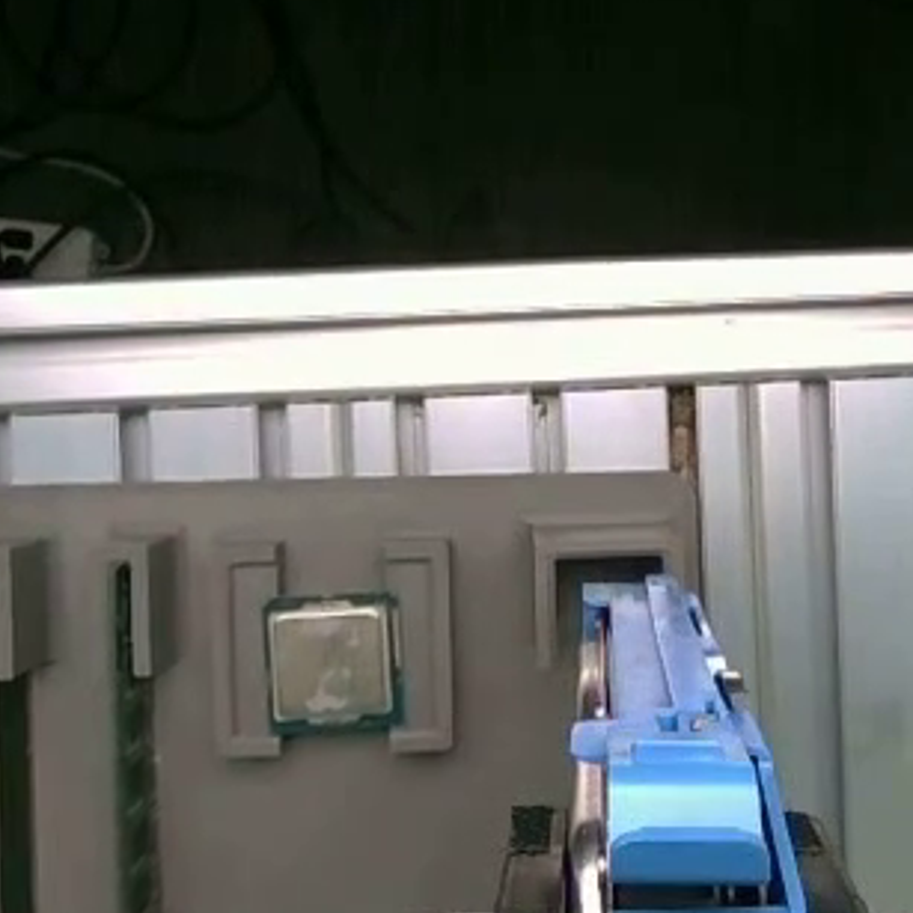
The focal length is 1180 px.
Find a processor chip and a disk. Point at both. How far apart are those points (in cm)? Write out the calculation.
Processor chip: at (331, 664), depth ~ 32.2 cm
Disk: at (682, 810), depth ~ 12.8 cm
Gap across the image ~ 8.8 cm
Depth gap = 32.2 - 12.8 = 19.4 cm
Distance = sqrt(gap across the image**2 + depth gap**2) = sqrt(8.8**2 + 19.4**2) = 21.3 cm
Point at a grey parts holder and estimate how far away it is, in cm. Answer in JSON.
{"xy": [462, 530], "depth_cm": 33.3}
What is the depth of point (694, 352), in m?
0.348
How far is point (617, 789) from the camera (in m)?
0.132
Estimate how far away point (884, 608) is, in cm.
35.2
